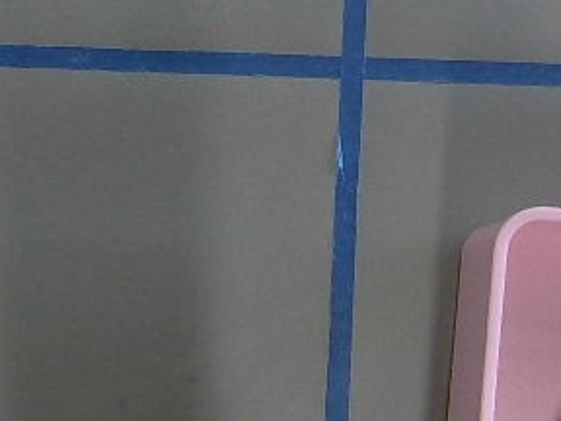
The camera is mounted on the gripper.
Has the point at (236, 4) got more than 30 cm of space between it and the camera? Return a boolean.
true
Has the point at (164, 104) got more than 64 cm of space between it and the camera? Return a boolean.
false
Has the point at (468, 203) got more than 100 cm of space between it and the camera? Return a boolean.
false
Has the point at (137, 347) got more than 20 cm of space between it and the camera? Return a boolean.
true
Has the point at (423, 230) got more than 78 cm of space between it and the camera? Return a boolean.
false
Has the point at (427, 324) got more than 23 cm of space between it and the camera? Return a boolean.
true
